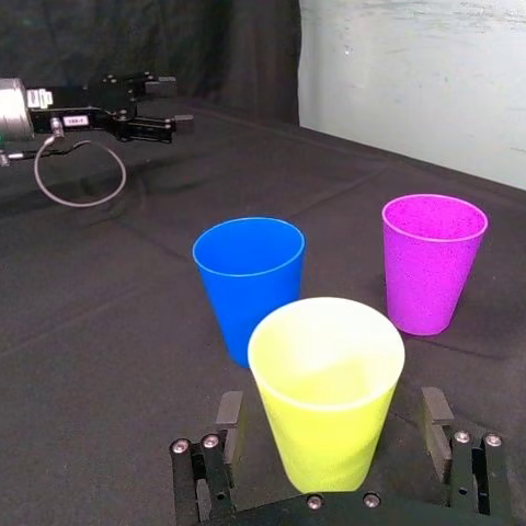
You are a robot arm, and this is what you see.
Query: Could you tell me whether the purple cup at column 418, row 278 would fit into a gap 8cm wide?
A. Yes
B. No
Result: A
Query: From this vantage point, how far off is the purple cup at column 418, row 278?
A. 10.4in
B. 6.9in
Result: A
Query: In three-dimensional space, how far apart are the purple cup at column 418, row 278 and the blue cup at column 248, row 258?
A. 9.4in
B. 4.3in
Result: B
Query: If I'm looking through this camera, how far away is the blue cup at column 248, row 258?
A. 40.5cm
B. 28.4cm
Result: B
